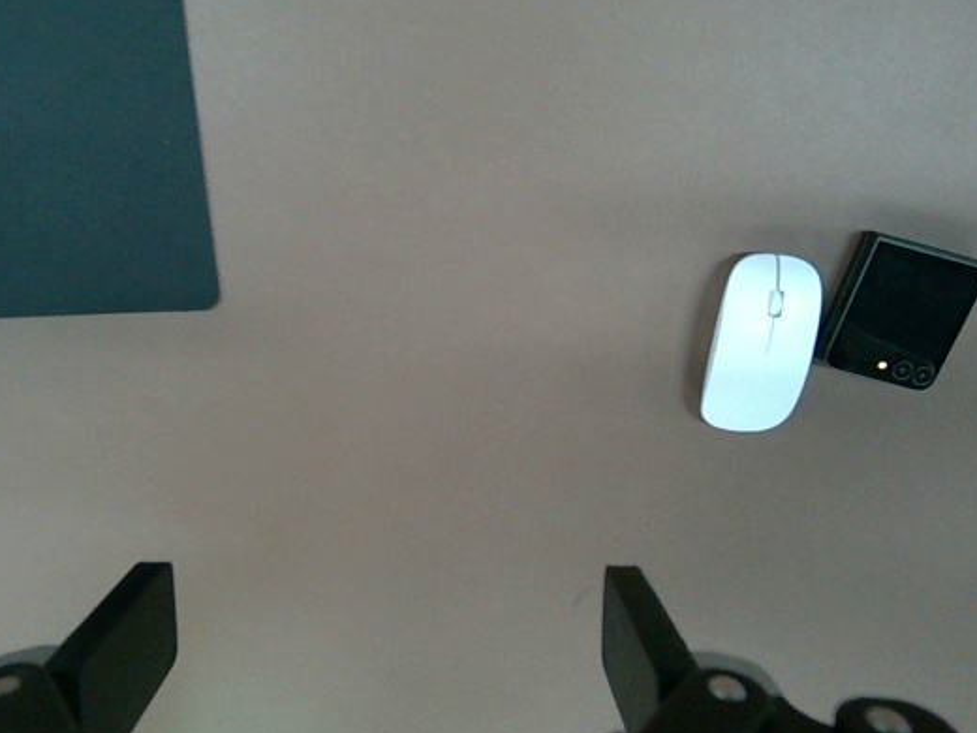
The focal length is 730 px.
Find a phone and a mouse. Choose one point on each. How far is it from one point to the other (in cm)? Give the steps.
Phone: pixel (902, 307), depth ≈ 42.7 cm
Mouse: pixel (761, 343), depth ≈ 42.4 cm
Offset across the image ≈ 8.8 cm
Depth offset = 42.7 - 42.4 = 0.3 cm
Straight-line distance = sqrt(offset across the image^2 + depth offset^2) = sqrt(8.8^2 + 0.3^2) = 8.8 cm
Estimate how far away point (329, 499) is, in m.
0.487
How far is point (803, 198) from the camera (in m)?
0.425
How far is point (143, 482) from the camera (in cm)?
48.7
